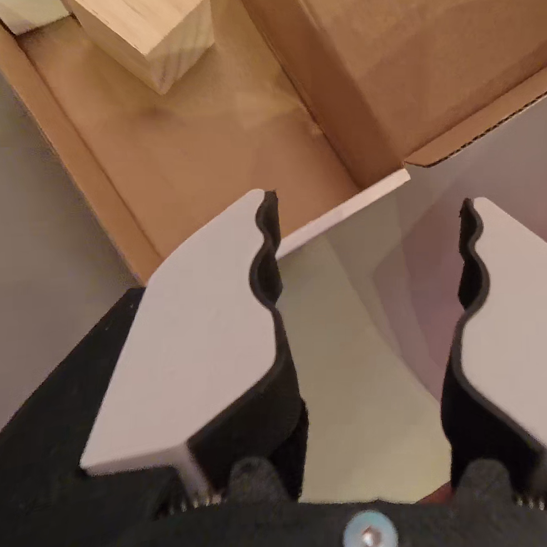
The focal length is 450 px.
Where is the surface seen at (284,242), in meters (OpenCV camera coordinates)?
(0.006, -0.012, 0.168)

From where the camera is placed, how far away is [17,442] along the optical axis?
0.07 m

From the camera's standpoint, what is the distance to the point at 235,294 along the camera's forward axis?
3.60 inches

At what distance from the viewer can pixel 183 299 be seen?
93mm

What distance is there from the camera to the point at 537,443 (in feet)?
0.19

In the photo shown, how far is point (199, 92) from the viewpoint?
223 mm

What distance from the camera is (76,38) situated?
0.22 meters

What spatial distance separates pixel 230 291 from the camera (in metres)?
0.09

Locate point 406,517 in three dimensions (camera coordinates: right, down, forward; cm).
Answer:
(1.6, 2.8, 5.2)

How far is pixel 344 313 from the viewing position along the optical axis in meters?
0.22

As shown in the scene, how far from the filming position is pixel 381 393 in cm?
22.3

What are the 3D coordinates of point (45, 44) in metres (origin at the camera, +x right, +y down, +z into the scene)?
(-0.099, -0.105, 0.220)
